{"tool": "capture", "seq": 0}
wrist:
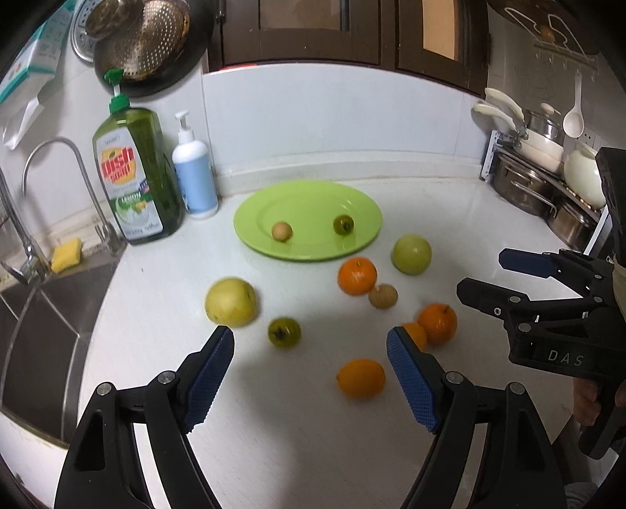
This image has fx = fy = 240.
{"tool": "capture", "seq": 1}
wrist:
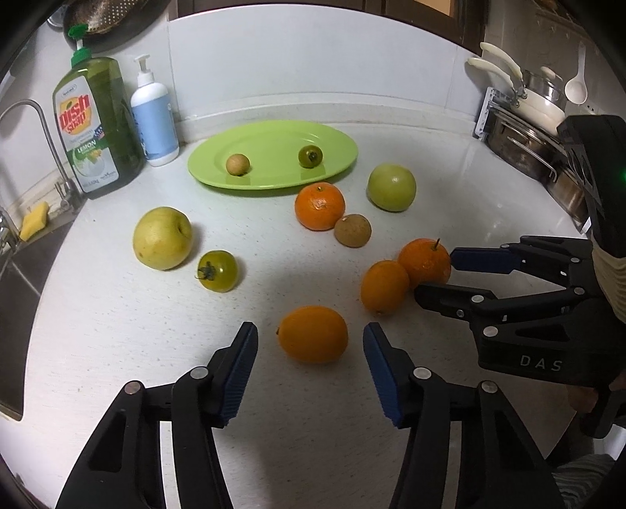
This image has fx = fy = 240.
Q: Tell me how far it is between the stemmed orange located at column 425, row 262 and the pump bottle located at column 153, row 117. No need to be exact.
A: Close to 37 cm.
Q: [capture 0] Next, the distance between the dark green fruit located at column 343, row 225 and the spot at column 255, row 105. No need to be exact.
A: Around 27 cm.
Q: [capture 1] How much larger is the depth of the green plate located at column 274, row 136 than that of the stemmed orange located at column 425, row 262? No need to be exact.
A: Depth difference is 19 cm.
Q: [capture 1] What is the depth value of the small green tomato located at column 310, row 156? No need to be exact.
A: Roughly 25 cm.
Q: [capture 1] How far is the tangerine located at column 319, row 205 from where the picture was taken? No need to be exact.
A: I'd say 18 cm.
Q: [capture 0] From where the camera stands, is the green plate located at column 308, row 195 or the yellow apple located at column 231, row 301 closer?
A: The yellow apple is nearer.
